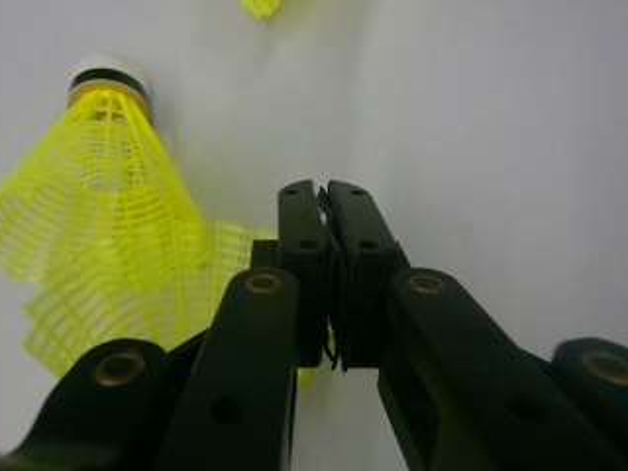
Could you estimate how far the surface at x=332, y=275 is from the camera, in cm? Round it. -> 9 centimetres
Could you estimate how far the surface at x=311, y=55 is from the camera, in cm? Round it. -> 15 centimetres
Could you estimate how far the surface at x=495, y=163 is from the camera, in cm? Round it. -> 14 centimetres
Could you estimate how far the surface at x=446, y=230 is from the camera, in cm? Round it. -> 14 centimetres
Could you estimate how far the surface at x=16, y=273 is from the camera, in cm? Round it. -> 15 centimetres
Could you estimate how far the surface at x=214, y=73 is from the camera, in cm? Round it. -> 16 centimetres
